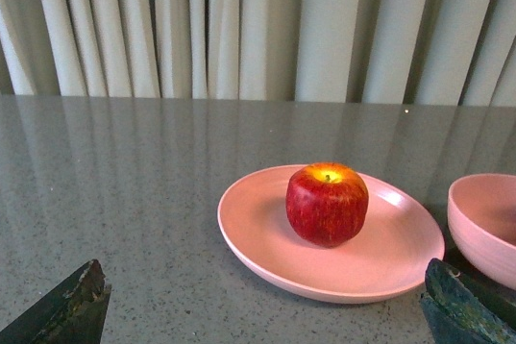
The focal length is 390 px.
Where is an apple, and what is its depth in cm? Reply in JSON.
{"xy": [327, 202], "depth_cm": 30.9}
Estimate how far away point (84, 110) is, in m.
0.67
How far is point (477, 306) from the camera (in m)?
0.08
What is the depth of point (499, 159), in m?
0.53
